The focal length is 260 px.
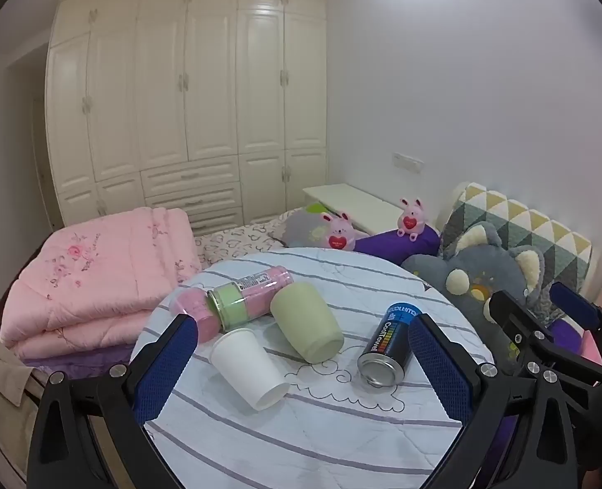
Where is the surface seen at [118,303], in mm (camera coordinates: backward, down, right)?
(-654, 191, -587)

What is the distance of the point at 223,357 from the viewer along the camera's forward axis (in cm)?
26.8

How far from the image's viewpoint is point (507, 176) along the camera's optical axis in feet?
2.651

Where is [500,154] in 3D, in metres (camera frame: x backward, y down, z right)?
(-0.812, -0.391, 0.876)

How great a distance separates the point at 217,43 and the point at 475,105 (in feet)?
5.702

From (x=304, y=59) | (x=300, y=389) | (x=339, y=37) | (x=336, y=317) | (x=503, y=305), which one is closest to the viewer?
(x=503, y=305)

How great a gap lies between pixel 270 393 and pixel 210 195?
1.873 metres

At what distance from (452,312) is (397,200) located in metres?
1.251

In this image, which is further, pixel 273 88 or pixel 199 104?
pixel 273 88

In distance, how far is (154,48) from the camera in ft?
3.884

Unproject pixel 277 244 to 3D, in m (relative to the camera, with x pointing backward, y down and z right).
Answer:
(-1.482, 0.001, -0.135)

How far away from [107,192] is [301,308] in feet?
6.338

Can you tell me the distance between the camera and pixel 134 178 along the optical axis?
61.57 inches

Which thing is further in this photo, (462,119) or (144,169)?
(144,169)

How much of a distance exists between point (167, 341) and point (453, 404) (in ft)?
0.350

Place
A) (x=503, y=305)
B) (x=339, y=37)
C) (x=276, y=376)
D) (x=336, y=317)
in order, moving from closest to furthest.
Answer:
(x=503, y=305)
(x=276, y=376)
(x=336, y=317)
(x=339, y=37)

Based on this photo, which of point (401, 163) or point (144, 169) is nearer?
point (401, 163)

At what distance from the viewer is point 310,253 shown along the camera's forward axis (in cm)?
58.2

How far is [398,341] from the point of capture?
0.281m

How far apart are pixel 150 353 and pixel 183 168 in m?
1.939

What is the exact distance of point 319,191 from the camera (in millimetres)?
1812

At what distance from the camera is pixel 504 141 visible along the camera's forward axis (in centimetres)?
77.1

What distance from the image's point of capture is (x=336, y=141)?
1.995 meters
